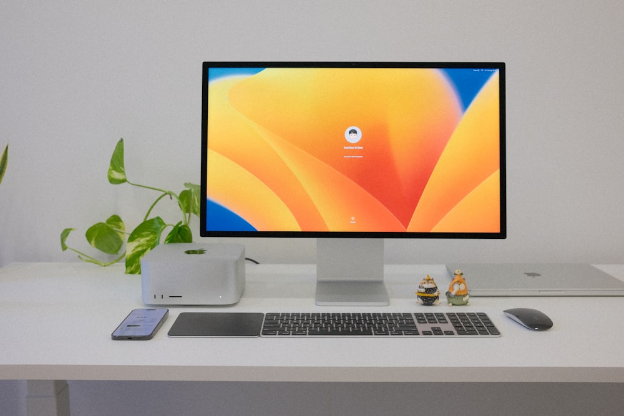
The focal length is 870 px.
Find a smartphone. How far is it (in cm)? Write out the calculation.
Location: (140, 324)
Opposite edges: (111, 337), (168, 312)
Size in the image = sqrt((168 - 111)^2 + (337 - 312)^2) = 62 px
True size: about 11.0 cm
Distance = focal length * true size / size in the image = 870 * 11.0 / 62 = 154.4 cm
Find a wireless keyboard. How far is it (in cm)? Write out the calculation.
Location: (378, 325)
Opposite edges: (262, 325), (498, 330)
Size in the image = sqrt((498 - 262)^2 + (330 - 325)^2) = 236 px
True size: about 41.9 cm
Distance = focal length * true size / size in the image = 870 * 41.9 / 236 = 154.5 cm
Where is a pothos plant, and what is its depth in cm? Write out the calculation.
Location: (141, 232)
Opposite edges: (63, 251), (199, 192)
Size in the image = sqrt((199 - 63)^2 + (251 - 192)^2) = 148 px
True size: about 33.3 cm
Distance = focal length * true size / size in the image = 870 * 33.3 / 148 = 195.7 cm
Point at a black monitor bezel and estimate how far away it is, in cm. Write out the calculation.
Location: (349, 233)
Opposite edges: (202, 148), (504, 153)
Size in the image = sqrt((504 - 202)^2 + (153 - 148)^2) = 302 px
True size: about 59.8 cm
Distance = focal length * true size / size in the image = 870 * 59.8 / 302 = 172.3 cm
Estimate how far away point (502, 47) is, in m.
2.032
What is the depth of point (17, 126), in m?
2.075
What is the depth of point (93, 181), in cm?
209.2
